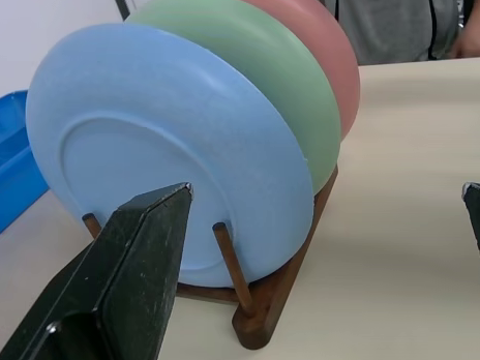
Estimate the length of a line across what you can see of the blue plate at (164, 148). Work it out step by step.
True size: about 17.4 cm
Edges: (37, 71), (306, 234)
Size in pixels = sqrt((306 - 37)^2 + (234 - 71)^2) = 315 px
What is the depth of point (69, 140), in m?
0.230
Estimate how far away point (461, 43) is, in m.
0.879
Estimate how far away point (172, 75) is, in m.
0.189
